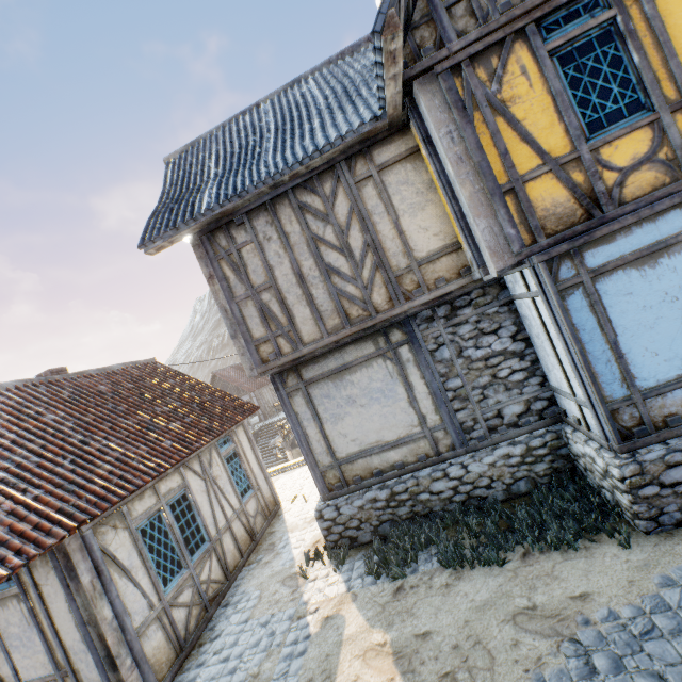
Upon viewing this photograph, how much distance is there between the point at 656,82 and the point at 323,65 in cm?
645

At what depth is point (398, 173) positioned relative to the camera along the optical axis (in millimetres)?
5891

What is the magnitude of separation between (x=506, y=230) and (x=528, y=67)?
2193 mm

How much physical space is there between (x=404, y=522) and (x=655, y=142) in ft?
23.5

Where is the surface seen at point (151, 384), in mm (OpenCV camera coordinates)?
(-5733, 1308, 10336)

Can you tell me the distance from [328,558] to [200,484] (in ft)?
10.9

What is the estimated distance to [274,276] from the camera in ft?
21.0

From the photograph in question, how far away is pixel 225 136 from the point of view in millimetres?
8086

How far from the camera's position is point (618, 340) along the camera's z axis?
15.2 feet

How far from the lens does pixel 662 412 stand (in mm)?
4617

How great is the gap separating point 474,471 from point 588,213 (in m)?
4.63

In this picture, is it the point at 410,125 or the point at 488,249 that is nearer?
the point at 488,249

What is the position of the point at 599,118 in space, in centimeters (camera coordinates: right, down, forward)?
(345, -297, 456)

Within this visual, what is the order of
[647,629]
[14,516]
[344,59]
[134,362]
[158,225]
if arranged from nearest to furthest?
[647,629], [14,516], [158,225], [344,59], [134,362]

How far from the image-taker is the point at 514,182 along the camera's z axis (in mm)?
4746

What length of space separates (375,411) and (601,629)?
4179 mm

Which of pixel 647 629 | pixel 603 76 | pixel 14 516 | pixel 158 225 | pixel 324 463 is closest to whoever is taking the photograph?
pixel 647 629

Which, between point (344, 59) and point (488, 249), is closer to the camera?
point (488, 249)

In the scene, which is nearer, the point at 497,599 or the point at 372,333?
the point at 497,599

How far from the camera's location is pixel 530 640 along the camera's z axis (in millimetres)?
3869

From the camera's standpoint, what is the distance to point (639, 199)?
450 cm

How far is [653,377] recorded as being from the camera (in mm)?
4605

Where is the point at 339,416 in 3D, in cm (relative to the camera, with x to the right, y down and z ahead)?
(-3, 154, 700)
